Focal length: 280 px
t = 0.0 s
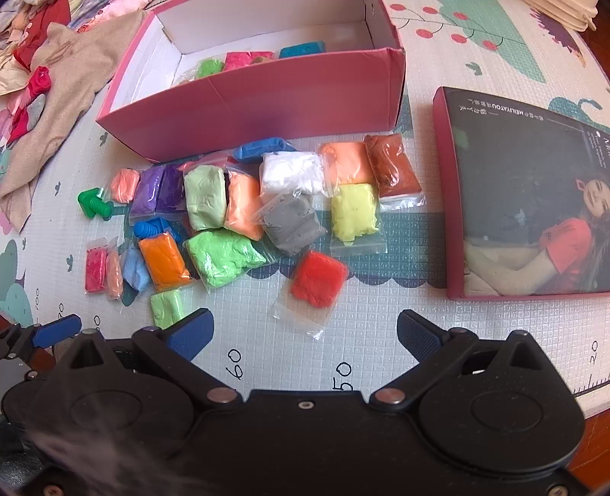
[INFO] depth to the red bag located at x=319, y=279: 0.24 m
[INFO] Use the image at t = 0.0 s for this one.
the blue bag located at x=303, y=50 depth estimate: 0.26 m
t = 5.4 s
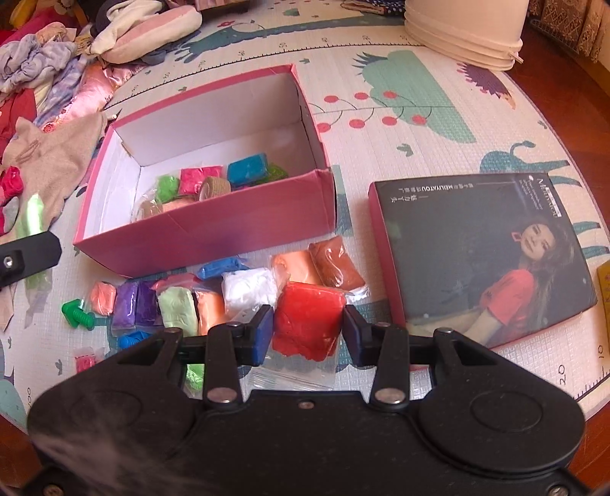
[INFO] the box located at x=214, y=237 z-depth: 0.28 m
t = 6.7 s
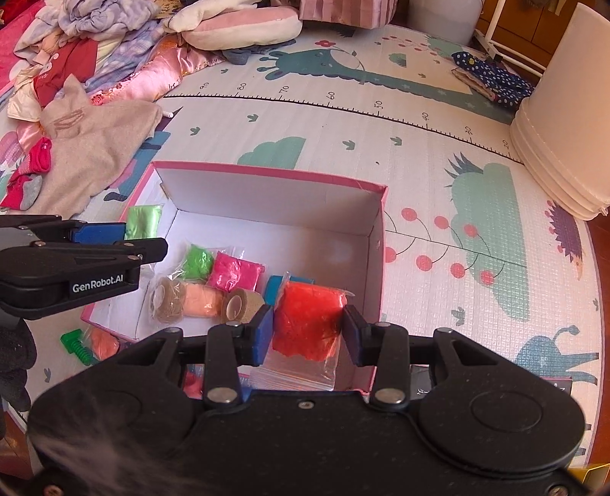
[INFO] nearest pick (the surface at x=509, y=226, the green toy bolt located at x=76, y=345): the green toy bolt located at x=76, y=345
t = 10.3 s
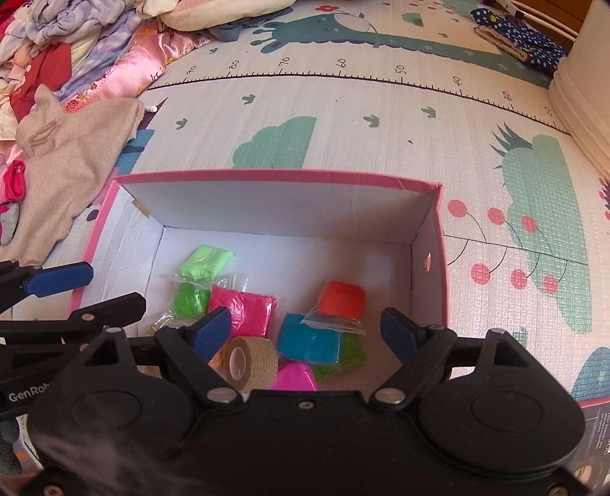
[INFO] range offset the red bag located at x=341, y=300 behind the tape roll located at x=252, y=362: 0.03 m
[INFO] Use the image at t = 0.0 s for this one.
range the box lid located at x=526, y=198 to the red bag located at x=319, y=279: 0.20 m
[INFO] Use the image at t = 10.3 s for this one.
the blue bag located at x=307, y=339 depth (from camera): 0.22 m
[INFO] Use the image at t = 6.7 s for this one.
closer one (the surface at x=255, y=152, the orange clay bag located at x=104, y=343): the orange clay bag located at x=104, y=343
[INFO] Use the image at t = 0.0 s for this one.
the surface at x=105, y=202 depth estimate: 0.31 m
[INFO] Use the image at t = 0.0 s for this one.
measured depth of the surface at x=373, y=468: 0.04 m
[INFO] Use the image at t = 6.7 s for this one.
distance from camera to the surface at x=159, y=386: 0.05 m
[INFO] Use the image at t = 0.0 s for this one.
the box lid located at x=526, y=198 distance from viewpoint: 0.20 m
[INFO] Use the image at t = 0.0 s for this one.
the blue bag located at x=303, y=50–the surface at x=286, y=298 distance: 0.26 m
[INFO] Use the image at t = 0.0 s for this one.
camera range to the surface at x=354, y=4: 0.27 m
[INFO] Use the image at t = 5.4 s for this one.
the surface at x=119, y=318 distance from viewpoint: 0.29 m
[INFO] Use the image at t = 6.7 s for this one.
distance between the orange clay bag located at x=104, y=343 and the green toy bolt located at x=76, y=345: 0.05 m
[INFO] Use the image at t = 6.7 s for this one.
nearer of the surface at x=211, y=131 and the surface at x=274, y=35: the surface at x=211, y=131
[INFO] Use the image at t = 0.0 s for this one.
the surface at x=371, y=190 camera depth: 0.24 m
